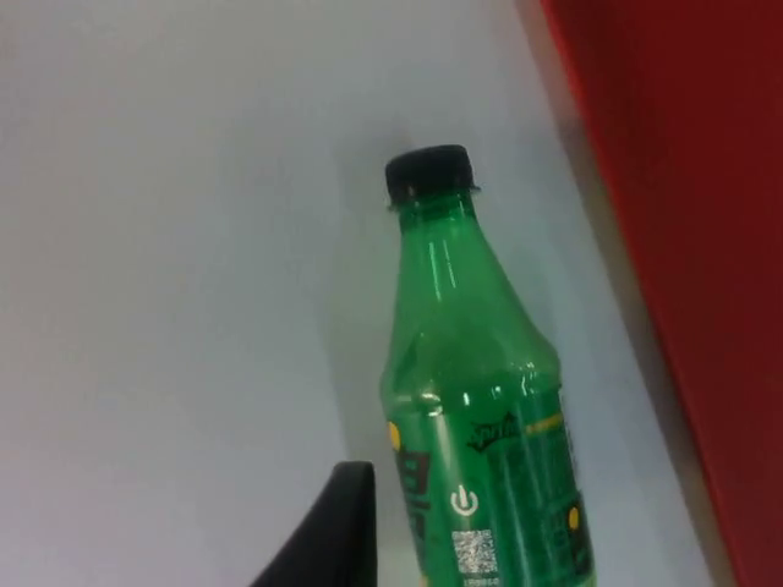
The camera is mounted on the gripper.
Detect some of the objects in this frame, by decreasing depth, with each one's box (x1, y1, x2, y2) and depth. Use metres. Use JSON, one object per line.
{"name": "red box", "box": [542, 0, 783, 587], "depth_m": 0.306}
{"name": "green Sprite bottle", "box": [382, 146, 596, 587], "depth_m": 0.221}

